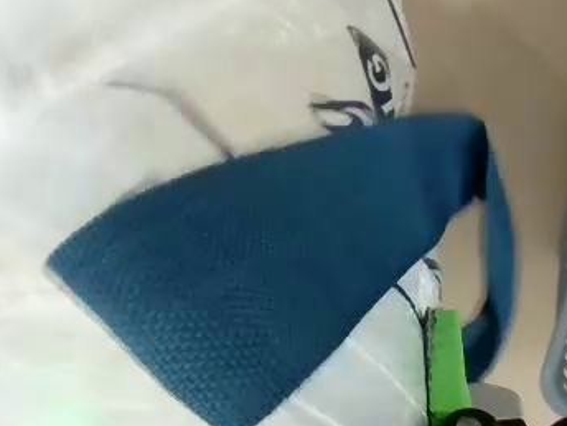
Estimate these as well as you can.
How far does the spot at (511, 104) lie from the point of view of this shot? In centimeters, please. Approximately 35.6 cm
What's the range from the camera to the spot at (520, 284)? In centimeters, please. Approximately 39.0 cm
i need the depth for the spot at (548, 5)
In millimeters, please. Approximately 326 mm
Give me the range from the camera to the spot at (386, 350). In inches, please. Approximately 4.7 in
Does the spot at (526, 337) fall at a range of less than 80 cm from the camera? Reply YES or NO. YES
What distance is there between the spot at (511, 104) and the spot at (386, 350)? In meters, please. Approximately 0.284 m
